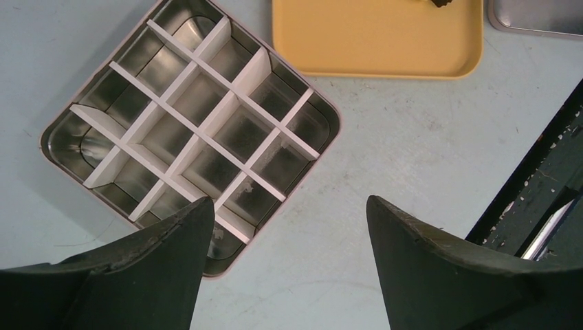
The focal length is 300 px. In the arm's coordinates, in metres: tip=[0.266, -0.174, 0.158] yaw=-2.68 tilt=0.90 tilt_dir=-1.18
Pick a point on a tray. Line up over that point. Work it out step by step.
Tray: pixel (371, 38)
Going straight down, the gripper lands at: (280, 188)
Error right in the image: about 0.098 m
Error up in the image: about 0.154 m
Image right, in the arm's axes = (cos(yaw), sin(yaw)) = (cos(-2.68), sin(-2.68)) = (-0.895, -0.445)
Image up, in the arm's axes = (-sin(yaw), cos(yaw)) = (0.445, -0.895)
Move = error right * image right + error up * image up = 0.098 * (-0.895, -0.445) + 0.154 * (0.445, -0.895) = (-0.019, -0.181) m
Goal = tip + move = (0.266, -0.174) + (-0.019, -0.181) = (0.247, -0.355) m
Distance to move = sqrt((-0.019)^2 + (-0.181)^2) = 0.182 m
Already lined up (within 0.02 m)? 0.182 >= 0.02, so no
